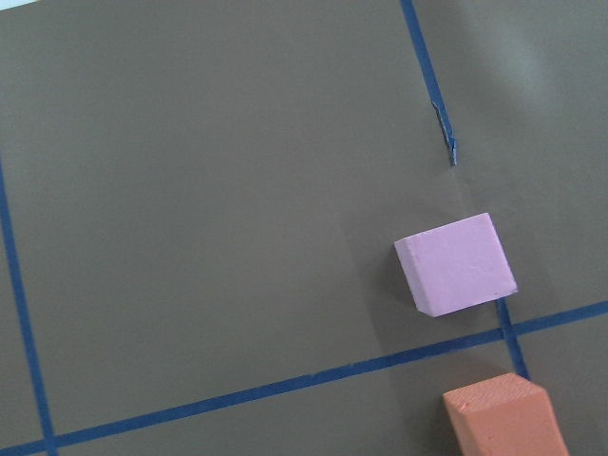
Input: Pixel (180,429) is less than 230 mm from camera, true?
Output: No
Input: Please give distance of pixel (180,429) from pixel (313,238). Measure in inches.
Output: They're about 7.7 in apart.
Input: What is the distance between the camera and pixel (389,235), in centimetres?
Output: Maybe 37.6 cm.
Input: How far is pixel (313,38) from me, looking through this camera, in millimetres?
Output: Looks like 399 mm.
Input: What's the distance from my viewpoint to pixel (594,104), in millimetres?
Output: It's about 376 mm away.
